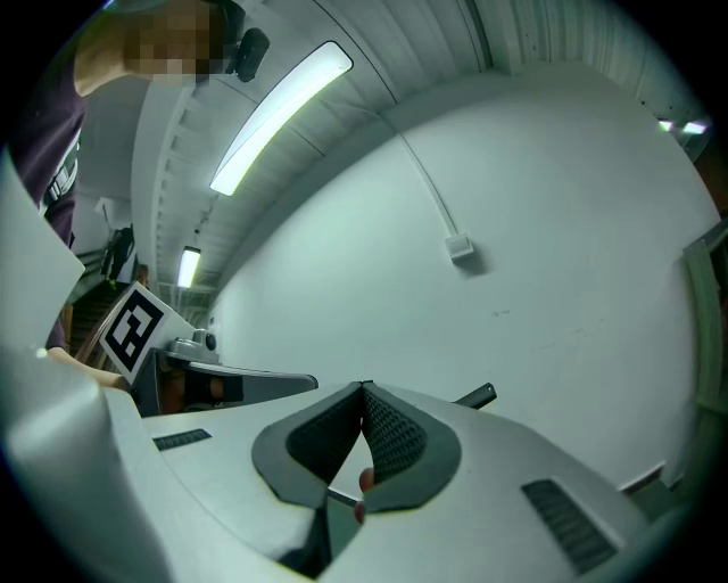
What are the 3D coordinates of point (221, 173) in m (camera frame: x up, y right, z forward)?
(0.784, -0.927, 0.785)

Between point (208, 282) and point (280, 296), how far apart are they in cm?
228.1

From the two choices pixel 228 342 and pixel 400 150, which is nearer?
pixel 400 150

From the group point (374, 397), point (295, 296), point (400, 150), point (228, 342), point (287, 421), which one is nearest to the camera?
point (287, 421)

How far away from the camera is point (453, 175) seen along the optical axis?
0.62 metres

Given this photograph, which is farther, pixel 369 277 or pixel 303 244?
pixel 303 244

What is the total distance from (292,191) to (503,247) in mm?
1612

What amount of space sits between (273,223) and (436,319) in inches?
63.05

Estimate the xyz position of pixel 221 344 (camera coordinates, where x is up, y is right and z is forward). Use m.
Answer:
(-0.749, -2.123, 2.072)

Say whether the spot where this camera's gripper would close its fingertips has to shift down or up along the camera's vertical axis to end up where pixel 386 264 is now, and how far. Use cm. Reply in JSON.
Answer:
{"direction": "up", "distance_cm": 18.6}

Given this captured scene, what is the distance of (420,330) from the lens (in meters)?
0.65

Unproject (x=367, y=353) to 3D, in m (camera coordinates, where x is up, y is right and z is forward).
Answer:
(-0.272, 0.019, 0.762)

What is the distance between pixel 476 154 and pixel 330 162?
1016 mm

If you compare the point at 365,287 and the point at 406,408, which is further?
the point at 365,287

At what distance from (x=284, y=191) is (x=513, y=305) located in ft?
6.20

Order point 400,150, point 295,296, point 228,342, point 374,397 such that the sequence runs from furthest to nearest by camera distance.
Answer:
point 228,342 > point 295,296 > point 400,150 > point 374,397

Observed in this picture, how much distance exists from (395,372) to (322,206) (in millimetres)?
1091

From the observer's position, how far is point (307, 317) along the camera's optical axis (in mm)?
1016

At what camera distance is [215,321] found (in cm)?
230.6

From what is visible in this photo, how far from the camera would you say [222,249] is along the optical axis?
1.89 m

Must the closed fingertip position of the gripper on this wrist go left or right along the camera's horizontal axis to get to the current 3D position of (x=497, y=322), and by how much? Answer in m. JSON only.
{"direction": "right", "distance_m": 0.465}

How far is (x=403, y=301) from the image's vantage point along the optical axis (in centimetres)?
70.1

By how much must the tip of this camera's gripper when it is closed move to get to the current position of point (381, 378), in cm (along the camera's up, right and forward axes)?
(-31.8, 8.5, 60.2)

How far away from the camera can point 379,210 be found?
82.1cm

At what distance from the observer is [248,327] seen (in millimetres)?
1491

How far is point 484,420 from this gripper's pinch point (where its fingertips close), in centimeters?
7.8

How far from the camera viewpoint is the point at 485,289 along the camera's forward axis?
1.749 feet
